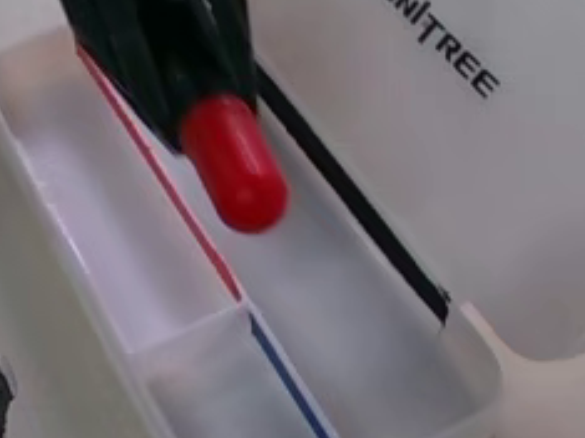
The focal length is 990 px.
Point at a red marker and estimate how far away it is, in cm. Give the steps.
Pixel: (220, 133)
Endpoints: (202, 100), (266, 227)
Span in the image = √((266 − 202)² + (227 − 100)²) = 142 px
Real span ≈ 3.2 cm
Distance from the camera = focal length × real span ÷ span in the image = 990 × 3.2 ÷ 142 = 22.3 cm
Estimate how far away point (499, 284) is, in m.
0.256
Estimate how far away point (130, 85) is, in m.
0.223
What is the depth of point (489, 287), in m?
0.258
